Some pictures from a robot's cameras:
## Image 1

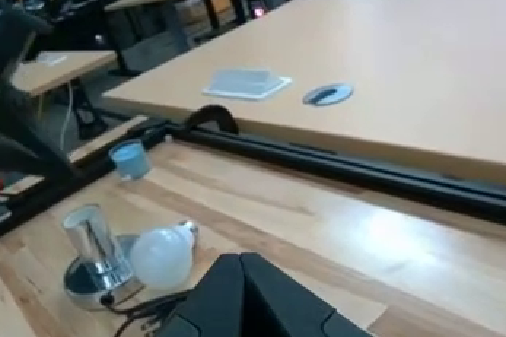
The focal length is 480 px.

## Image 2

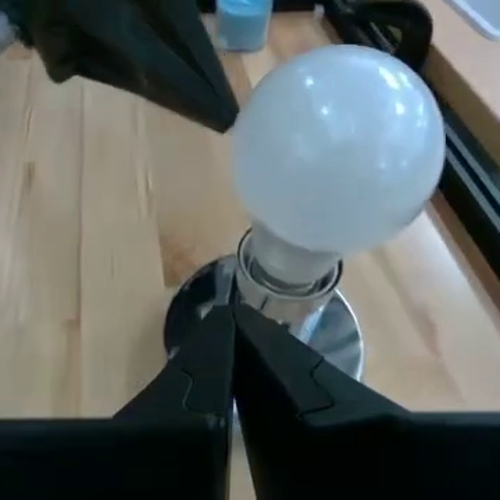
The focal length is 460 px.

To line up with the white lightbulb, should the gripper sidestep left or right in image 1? left
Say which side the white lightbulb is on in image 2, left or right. right
